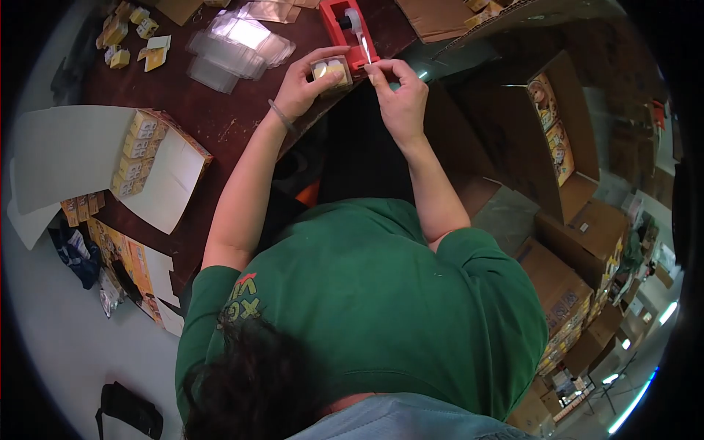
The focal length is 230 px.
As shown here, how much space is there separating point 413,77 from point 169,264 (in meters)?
0.673

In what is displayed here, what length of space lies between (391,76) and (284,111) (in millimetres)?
154

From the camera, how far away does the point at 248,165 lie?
29.2 centimetres

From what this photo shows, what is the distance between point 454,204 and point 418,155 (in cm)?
10.8

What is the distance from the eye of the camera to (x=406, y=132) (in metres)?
0.279

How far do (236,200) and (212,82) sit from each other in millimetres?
250

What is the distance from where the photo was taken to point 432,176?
1.026ft

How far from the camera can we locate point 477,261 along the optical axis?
0.748 feet

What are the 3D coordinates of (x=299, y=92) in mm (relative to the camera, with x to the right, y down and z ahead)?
(-63, -164, 265)

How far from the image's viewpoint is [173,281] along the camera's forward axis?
47.5 cm

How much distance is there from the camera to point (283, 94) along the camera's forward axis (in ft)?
0.905

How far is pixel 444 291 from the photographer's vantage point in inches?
7.76

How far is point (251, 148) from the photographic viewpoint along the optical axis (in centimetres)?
29.2

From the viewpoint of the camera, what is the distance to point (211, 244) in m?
0.295

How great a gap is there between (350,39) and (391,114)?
0.529 feet

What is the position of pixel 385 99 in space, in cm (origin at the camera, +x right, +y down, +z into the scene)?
(5.1, -15.1, 26.4)

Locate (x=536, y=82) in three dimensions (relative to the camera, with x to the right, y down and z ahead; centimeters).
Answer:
(49.1, -34.4, 34.6)
